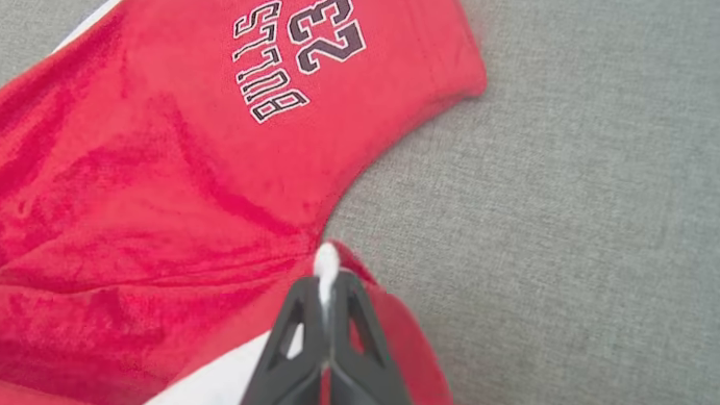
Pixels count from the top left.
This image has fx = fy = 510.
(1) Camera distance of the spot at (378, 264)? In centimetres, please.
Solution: The camera is 19.8 centimetres from the spot at (378, 264).
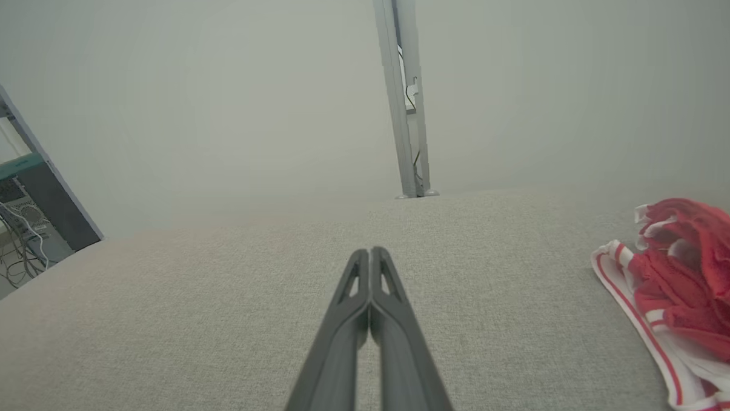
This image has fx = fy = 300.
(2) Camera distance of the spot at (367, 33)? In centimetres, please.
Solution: The camera is 61.5 centimetres from the spot at (367, 33).
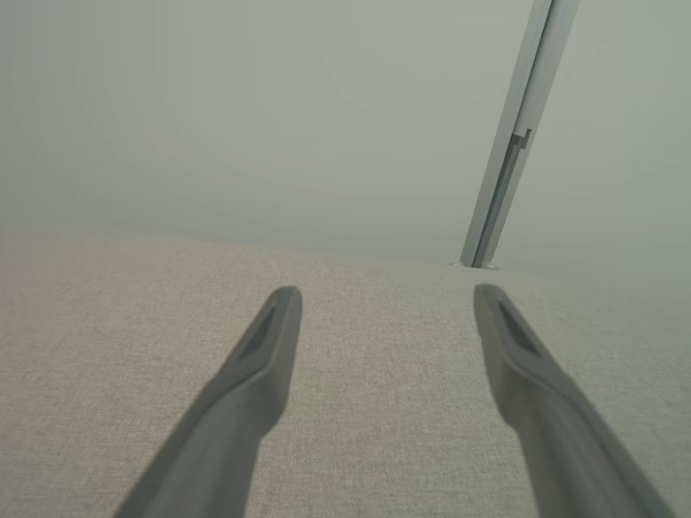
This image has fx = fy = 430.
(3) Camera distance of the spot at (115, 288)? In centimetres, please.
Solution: The camera is 35.6 centimetres from the spot at (115, 288).
